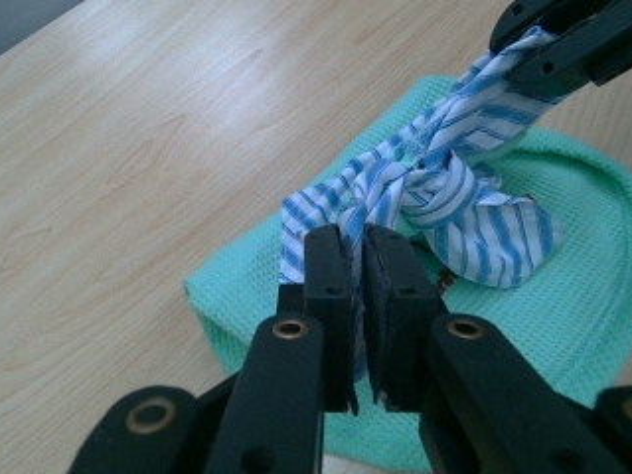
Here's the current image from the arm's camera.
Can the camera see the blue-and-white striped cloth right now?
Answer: Yes
